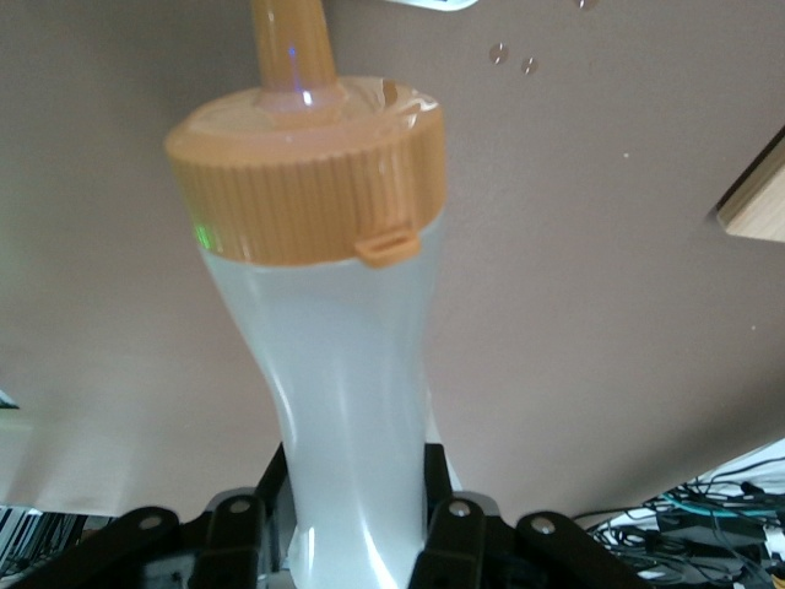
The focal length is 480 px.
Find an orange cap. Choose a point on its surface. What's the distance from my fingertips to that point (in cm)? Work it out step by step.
Where the fingertips would meet: at (364, 469), depth: about 16.4 cm
Orange cap: at (314, 166), depth: about 11.0 cm
Ahead = object depth - fingertip depth = 11.0 - 16.4 = -5.4 cm
Right of the fingertips: about -0.8 cm
Down from the fingertips: about -9.0 cm
Distance = sqrt(ahead^2 + right^2 + down^2) = sqrt((-5.4)^2 + (-0.8)^2 + (-9.0)^2) = 10.5 cm
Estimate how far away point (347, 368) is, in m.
0.113
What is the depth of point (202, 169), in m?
0.110
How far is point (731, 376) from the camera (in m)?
0.458
